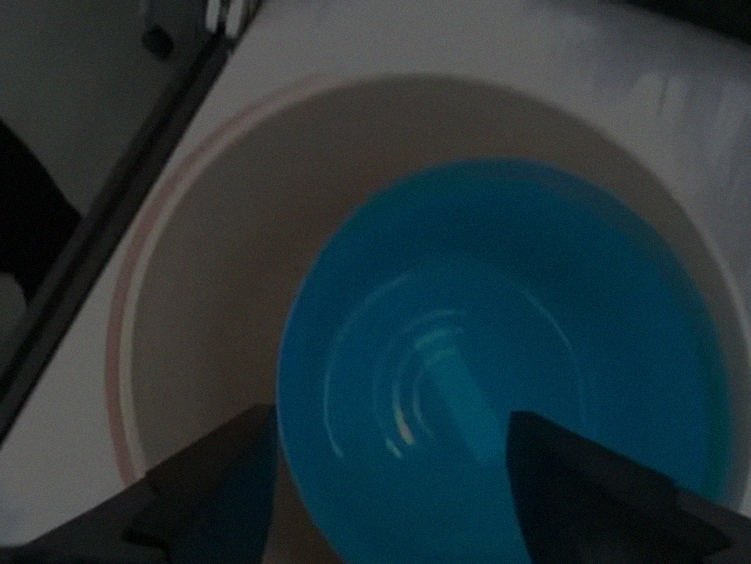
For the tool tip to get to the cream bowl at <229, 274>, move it 4.3 centimeters to the left, 0.9 centimeters up and 7.8 centimeters forward.
